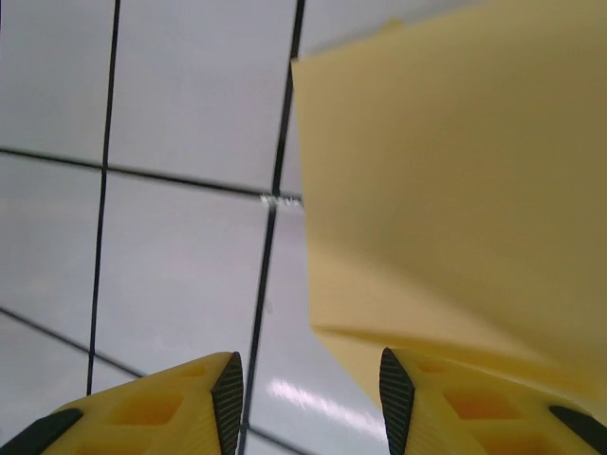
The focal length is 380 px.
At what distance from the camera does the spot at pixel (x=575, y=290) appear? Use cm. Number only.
11
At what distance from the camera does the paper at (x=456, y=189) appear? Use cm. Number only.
12
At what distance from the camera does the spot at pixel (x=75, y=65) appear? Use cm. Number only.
19
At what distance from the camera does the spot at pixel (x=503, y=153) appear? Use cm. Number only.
11
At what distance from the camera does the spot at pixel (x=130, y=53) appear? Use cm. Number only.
18
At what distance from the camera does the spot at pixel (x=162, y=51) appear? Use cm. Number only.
17
